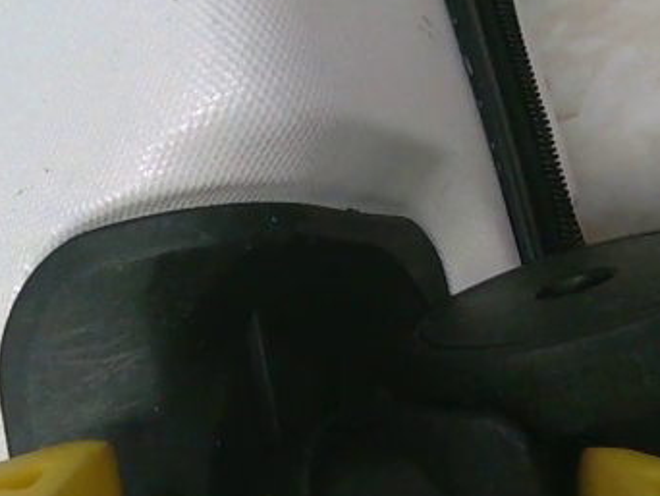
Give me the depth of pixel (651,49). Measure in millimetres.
281
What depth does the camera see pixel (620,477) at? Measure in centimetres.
8.2
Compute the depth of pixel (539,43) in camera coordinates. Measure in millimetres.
297
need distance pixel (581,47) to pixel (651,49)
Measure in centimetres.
2.5
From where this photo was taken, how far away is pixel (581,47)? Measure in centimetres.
29.1
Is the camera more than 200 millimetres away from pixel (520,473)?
no
